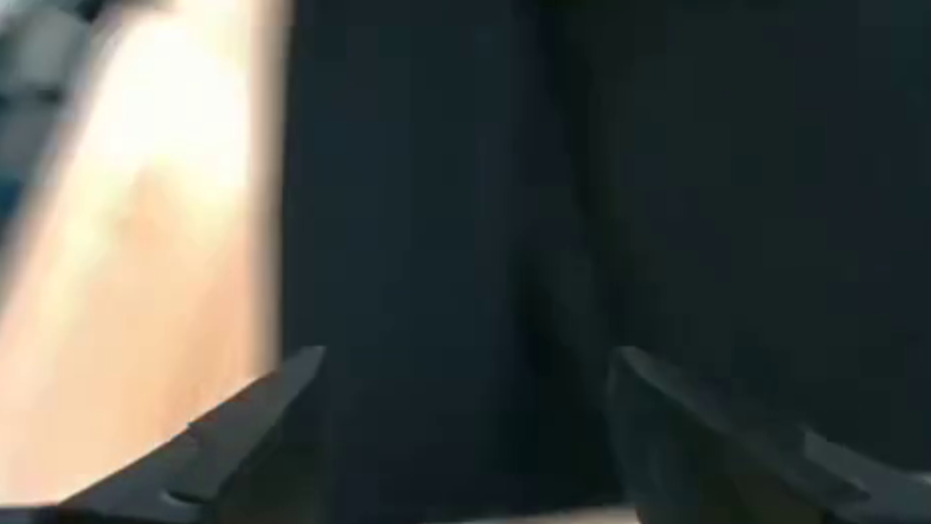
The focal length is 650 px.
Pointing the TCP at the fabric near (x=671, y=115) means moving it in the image up.
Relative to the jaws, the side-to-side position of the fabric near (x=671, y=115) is 0.058 m to the right.
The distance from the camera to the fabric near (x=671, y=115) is 0.172 m.
